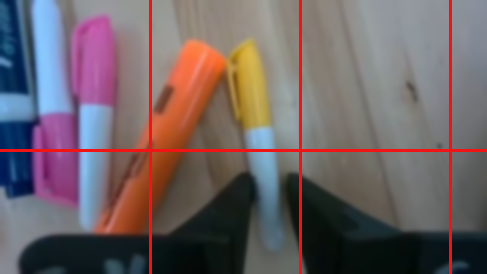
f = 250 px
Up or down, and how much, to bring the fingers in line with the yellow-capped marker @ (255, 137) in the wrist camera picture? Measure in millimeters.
up 26
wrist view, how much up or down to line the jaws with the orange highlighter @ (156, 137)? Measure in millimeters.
up 27
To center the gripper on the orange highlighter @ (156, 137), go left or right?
left
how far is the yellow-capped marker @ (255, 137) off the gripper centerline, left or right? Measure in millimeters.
left 7
